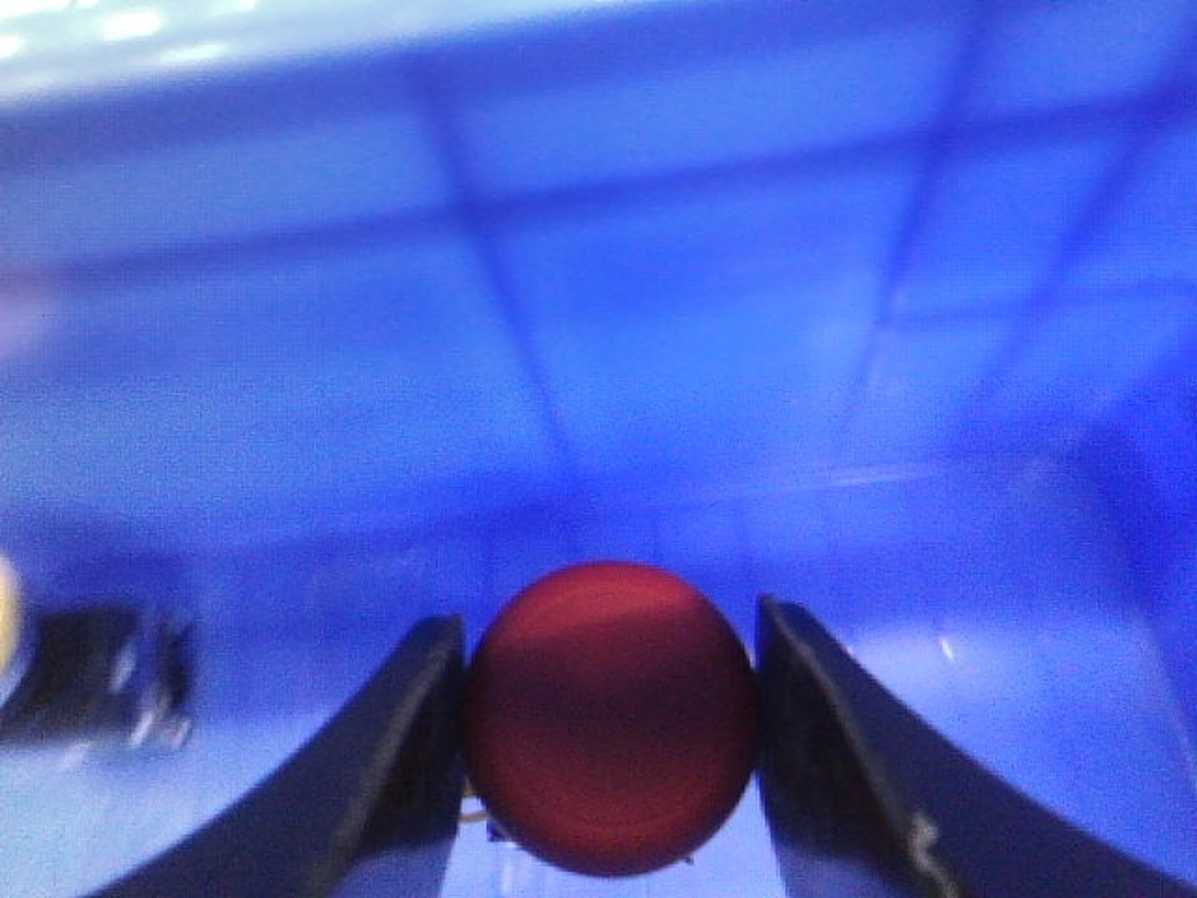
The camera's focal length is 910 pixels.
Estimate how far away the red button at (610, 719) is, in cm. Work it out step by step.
Real span ~ 3.4 cm
Edge pixels: (464, 719), (756, 719)
Span in the image = 756 - 464 = 292 px
Distance = focal length * real span / span in the image = 910 * 3.4 / 292 = 10.6 cm
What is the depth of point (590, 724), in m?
0.108
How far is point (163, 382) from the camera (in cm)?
14.5
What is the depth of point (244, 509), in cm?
19.6
